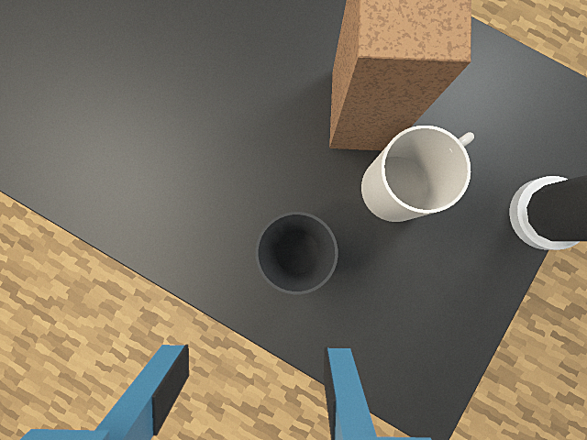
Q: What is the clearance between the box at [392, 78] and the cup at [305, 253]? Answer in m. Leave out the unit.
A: 0.097
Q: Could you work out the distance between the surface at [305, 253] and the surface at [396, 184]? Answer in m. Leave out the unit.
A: 0.144
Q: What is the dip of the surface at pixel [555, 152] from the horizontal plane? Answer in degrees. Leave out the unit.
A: 0
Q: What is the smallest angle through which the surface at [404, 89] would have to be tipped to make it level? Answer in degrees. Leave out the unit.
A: 90
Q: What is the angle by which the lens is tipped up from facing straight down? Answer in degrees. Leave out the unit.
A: 5
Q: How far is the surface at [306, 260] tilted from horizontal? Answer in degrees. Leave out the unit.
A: 0
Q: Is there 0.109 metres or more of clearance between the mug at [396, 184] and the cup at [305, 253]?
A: No
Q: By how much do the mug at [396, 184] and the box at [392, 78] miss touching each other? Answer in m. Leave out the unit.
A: 0.006
